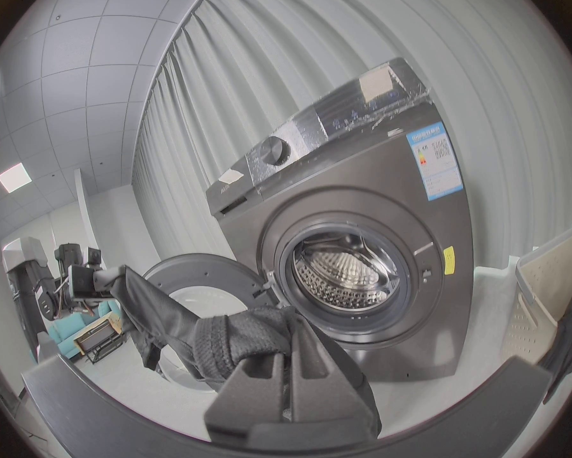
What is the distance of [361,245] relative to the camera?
0.59 meters

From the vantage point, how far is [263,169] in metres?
0.34

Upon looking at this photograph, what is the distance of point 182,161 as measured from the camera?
139.1 cm

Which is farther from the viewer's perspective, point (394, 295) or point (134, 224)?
point (134, 224)

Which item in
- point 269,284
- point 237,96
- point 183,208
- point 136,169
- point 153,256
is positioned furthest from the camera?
point 153,256

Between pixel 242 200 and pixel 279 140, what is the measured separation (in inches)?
7.07

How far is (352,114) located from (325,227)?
213 mm

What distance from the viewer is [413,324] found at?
295mm

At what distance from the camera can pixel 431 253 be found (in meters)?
0.24

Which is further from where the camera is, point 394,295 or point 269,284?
point 269,284

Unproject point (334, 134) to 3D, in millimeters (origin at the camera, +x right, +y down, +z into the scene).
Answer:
(82, -159, 247)

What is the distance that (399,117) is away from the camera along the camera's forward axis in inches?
7.65

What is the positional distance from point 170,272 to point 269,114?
895 mm

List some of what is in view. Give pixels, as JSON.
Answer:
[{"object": "dark cloth", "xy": [567, 334]}]

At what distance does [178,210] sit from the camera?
1.76 meters

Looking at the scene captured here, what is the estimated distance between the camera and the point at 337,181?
0.929ft

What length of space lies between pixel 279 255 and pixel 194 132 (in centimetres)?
135.2

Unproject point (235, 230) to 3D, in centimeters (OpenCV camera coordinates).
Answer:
(-14.4, 0.4, 46.3)
